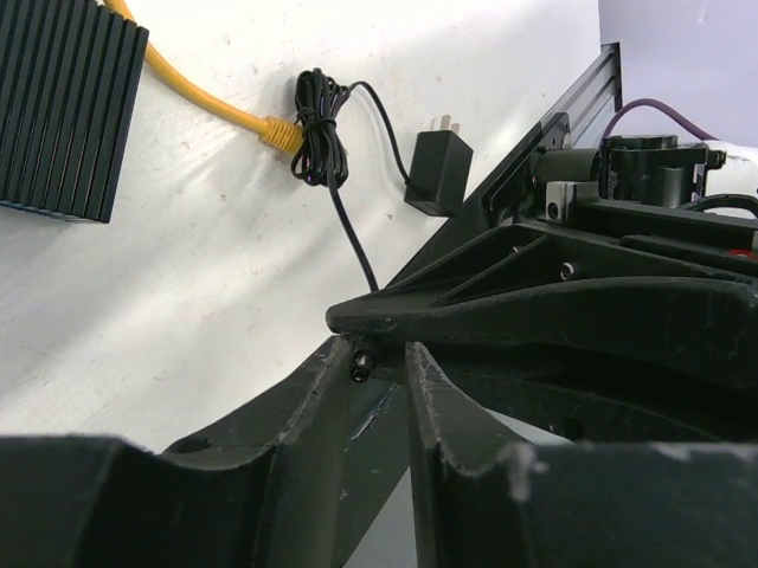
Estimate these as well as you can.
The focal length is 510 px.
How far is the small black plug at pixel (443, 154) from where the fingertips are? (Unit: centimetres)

21.0

